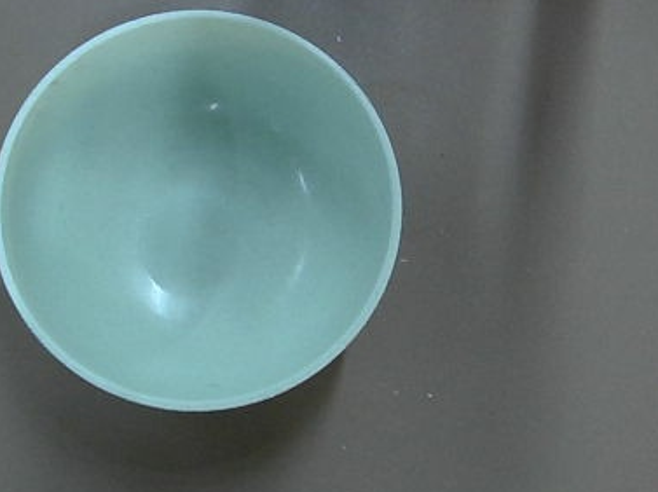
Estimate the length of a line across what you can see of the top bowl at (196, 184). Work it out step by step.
Physical size ≈ 13.4 cm
Edges: (196, 11), (196, 409)
Size in pixels = 409 - 11 = 398 px
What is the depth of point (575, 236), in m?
0.32
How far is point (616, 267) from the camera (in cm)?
32.0
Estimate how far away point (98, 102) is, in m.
0.29
